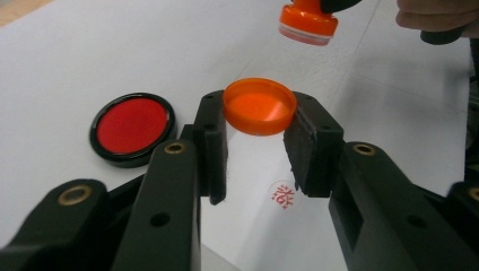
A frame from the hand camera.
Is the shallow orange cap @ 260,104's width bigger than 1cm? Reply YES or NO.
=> YES
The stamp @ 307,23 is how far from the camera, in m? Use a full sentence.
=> Along the camera's viewing axis, the stamp @ 307,23 is 0.105m out.
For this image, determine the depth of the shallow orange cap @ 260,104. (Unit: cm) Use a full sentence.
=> The shallow orange cap @ 260,104 has a depth from the camera of 8.6cm.
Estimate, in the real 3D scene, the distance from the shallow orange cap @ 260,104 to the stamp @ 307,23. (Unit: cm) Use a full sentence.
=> The Euclidean distance from the shallow orange cap @ 260,104 to the stamp @ 307,23 measures 4.7cm.
